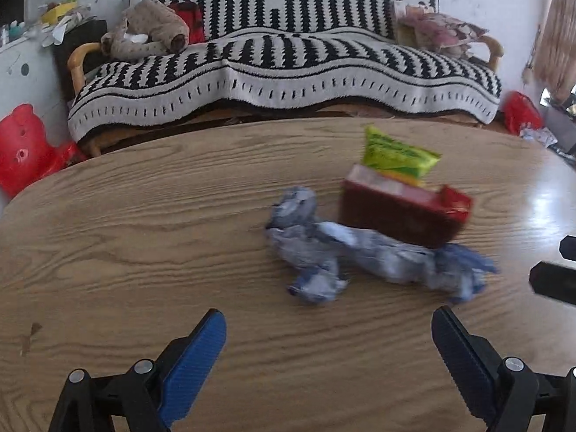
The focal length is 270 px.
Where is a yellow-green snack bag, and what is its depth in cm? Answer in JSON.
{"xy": [395, 155], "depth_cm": 22.2}
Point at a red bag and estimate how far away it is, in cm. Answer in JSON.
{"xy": [520, 112], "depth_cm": 157.2}
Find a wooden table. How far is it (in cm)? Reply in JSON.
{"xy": [106, 237], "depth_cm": 19.2}
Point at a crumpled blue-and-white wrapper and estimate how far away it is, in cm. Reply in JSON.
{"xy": [369, 258], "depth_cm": 16.8}
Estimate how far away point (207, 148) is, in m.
0.292
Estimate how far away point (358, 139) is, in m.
0.323
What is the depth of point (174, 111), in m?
0.660
